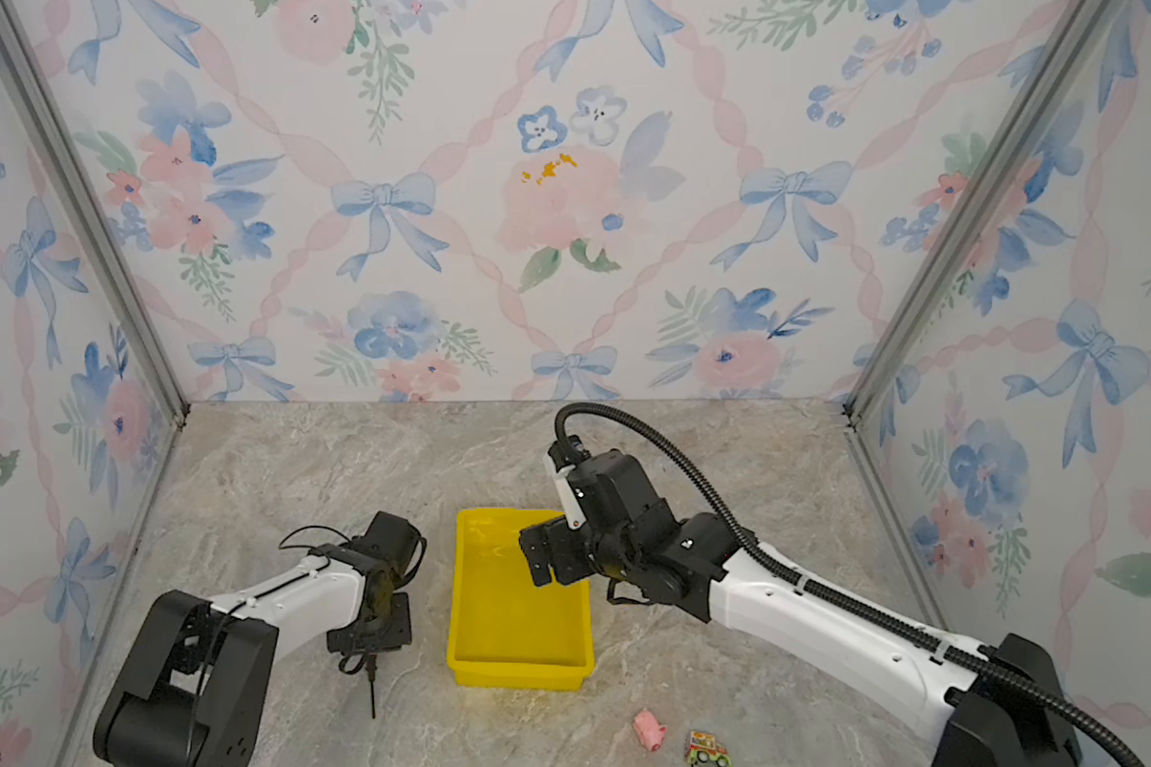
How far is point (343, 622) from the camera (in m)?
0.669
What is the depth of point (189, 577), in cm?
102.0
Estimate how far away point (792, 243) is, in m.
1.024
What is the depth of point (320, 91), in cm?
86.7
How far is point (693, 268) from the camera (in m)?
1.051
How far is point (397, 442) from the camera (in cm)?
117.8
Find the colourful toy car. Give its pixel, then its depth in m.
(701, 751), 0.840 m
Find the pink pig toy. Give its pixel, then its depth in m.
(646, 726), 0.860 m
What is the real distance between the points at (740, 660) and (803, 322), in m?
0.547
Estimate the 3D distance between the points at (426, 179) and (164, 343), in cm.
51.7
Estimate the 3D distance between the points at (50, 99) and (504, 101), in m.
0.547
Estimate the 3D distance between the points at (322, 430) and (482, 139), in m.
0.527
